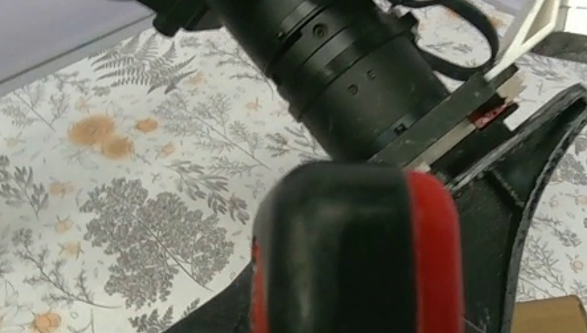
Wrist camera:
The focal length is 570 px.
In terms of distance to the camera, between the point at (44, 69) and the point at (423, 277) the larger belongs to the point at (44, 69).
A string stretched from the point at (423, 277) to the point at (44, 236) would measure 497mm.
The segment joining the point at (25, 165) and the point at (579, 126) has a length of 519mm.
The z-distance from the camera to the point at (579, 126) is 178mm.
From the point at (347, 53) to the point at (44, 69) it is 577mm.
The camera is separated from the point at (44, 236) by 500mm.
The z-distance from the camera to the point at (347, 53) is 215mm.
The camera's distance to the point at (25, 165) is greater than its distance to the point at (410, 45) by 339mm.
